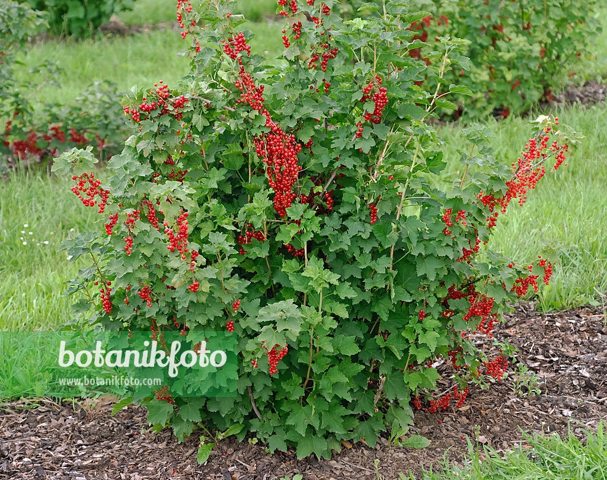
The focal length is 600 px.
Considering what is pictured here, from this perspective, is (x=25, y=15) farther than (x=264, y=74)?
Yes

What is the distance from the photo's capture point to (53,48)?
27.8 feet

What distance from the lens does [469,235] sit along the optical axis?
2535 mm

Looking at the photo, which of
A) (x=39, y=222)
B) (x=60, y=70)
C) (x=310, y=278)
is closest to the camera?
(x=310, y=278)

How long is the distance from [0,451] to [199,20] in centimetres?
211

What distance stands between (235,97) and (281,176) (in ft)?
1.16

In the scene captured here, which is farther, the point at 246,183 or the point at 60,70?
the point at 60,70

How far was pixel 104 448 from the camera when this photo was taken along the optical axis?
2.74 m

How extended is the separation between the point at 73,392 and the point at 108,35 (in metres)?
7.30

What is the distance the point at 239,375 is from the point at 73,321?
2.51ft

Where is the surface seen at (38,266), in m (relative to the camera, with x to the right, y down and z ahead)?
(-1.84, 0.18, 4.16)

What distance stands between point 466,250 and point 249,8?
8.51 m

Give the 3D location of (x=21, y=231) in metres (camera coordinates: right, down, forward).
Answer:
(-2.12, -0.07, 4.50)

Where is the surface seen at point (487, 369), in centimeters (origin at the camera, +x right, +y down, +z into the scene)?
(91, 65, 298)

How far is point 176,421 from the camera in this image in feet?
8.48

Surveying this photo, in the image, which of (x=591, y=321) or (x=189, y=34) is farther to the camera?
(x=591, y=321)

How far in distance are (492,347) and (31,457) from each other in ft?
8.04

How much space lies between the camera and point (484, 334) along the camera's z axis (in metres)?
3.62

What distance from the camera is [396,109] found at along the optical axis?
2.33 meters

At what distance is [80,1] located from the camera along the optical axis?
28.8ft

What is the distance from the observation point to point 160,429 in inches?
109

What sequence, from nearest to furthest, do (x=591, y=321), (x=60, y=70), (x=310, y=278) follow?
(x=310, y=278) → (x=591, y=321) → (x=60, y=70)

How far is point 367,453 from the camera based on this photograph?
2.66 metres
